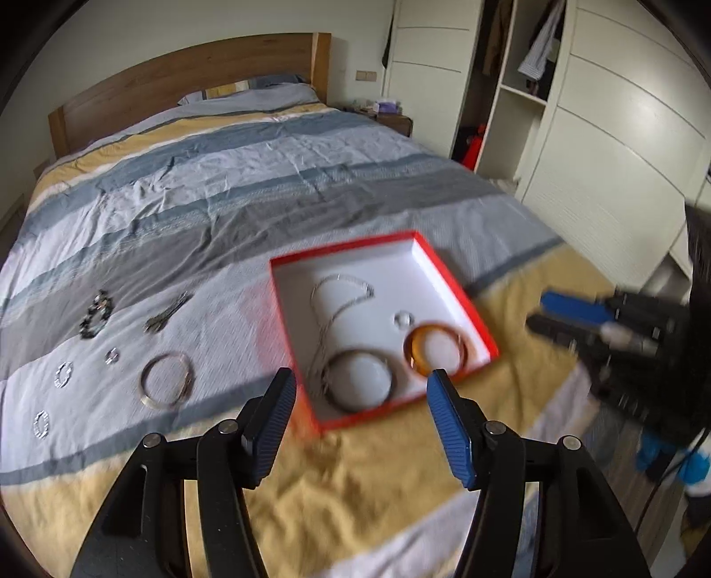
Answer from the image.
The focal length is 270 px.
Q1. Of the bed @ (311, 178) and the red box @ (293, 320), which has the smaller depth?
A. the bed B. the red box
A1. B.

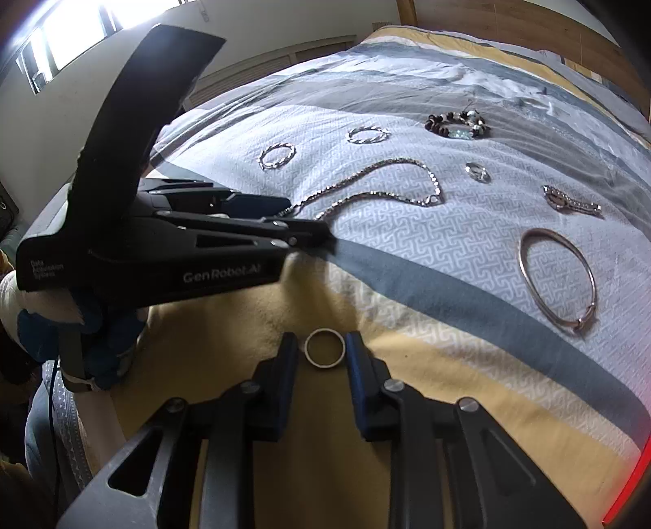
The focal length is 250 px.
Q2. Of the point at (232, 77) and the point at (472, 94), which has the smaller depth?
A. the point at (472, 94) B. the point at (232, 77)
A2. A.

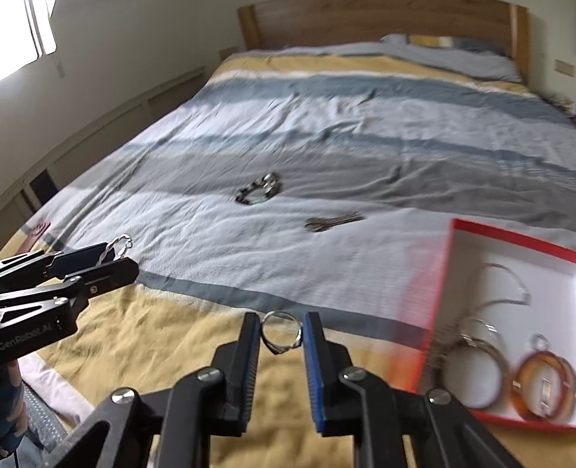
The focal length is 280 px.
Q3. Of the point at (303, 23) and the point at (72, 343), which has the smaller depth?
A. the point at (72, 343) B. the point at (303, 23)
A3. A.

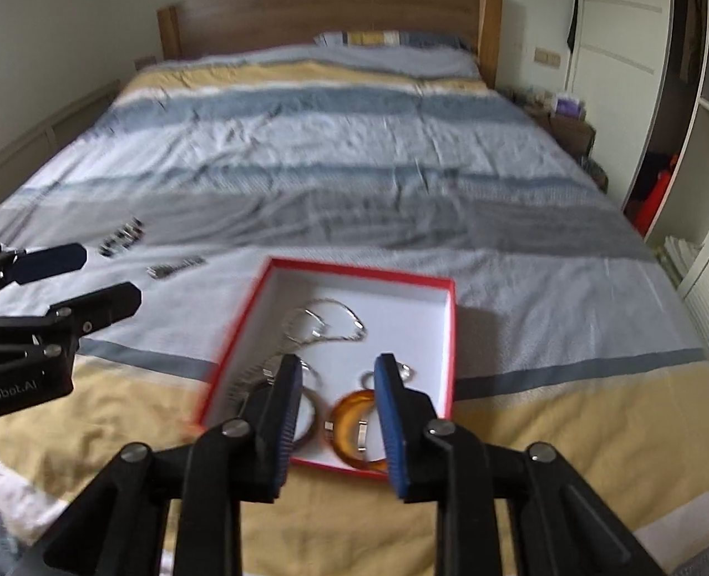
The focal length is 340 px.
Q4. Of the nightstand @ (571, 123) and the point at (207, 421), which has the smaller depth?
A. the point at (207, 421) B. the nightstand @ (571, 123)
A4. A.

